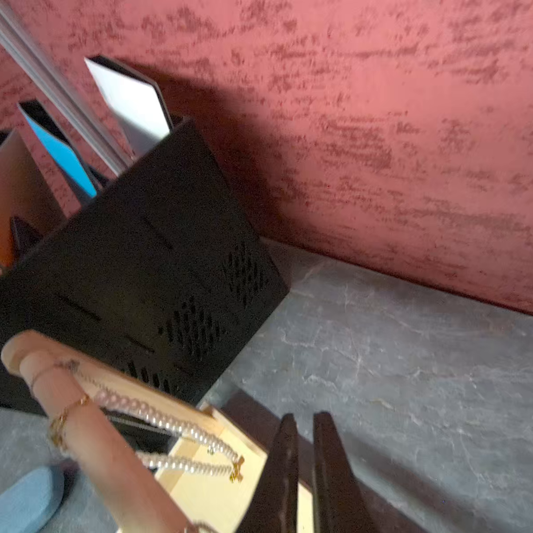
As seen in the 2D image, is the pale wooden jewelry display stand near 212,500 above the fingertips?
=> No.
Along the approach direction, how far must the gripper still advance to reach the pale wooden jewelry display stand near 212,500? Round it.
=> The pale wooden jewelry display stand near 212,500: 12 cm.
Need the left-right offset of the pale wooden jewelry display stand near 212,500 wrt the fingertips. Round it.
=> It's 10 cm left.
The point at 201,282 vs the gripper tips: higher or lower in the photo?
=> In the photo, the point at 201,282 appears higher than the gripper tips.
